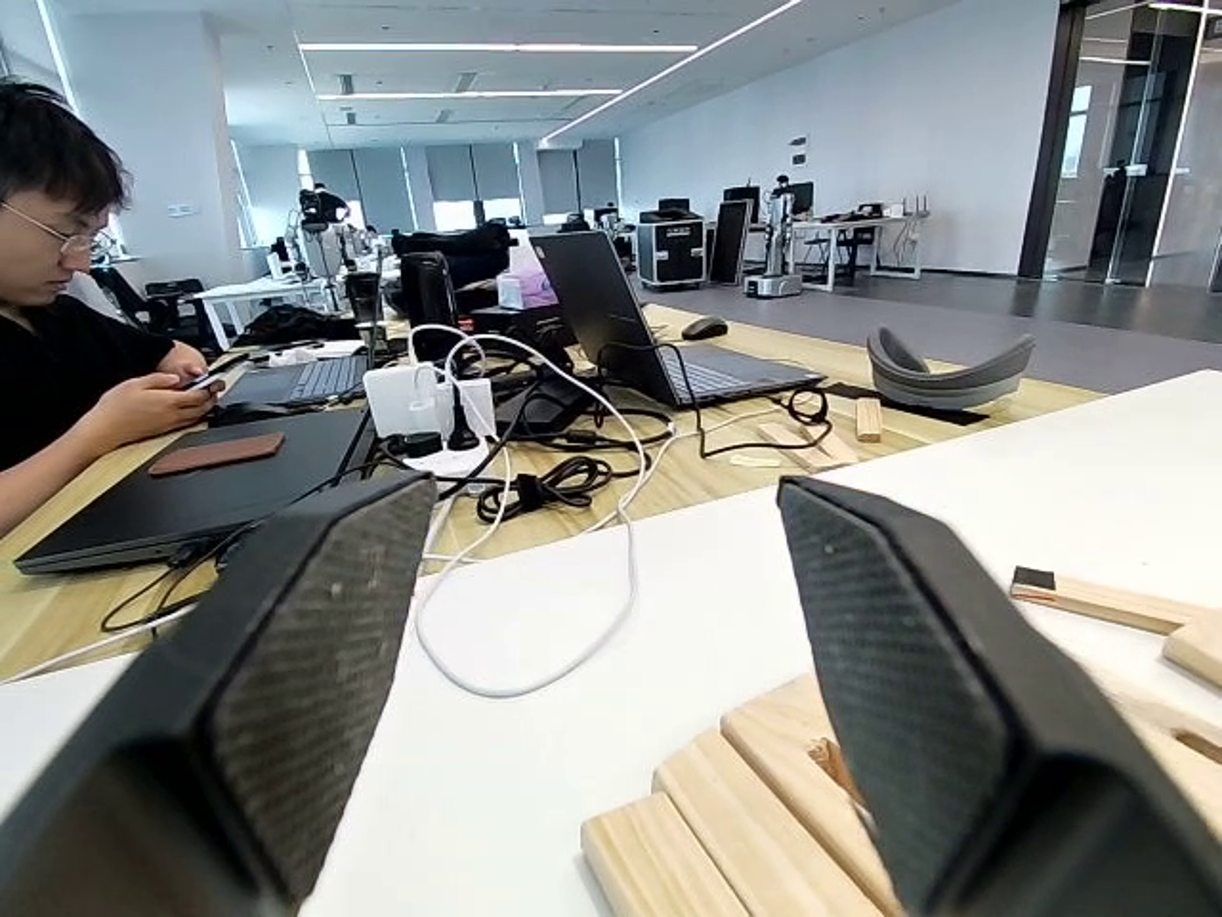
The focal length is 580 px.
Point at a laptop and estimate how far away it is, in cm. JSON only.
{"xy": [149, 516], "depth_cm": 51.5}
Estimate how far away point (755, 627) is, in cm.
34.5
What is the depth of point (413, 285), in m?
1.036
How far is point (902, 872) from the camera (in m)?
0.065
